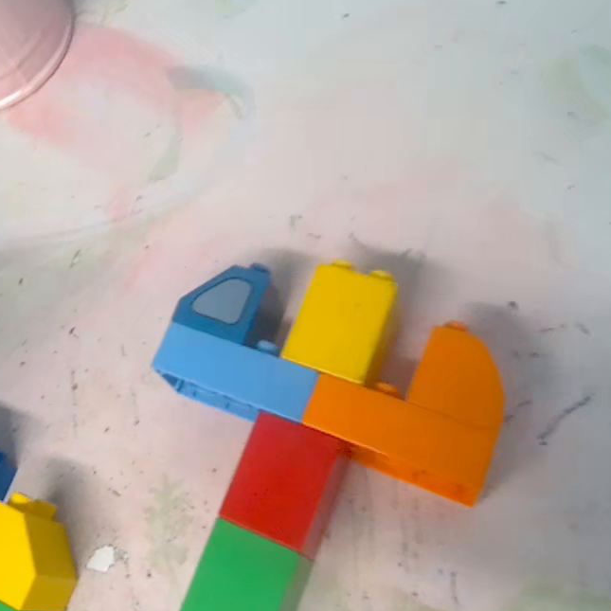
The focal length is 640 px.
Question: If the robot pushed the yellow brick near column 343, row 328 sideways toward the green brick near column 248, row 581, would it push to the left or right, as seen by the camera?
Answer: left

Question: Suppose the camera were aimed squarely at the yellow brick near column 343, row 328. Which way, right or left, should it pan to center the green brick near column 248, row 581?
Answer: left

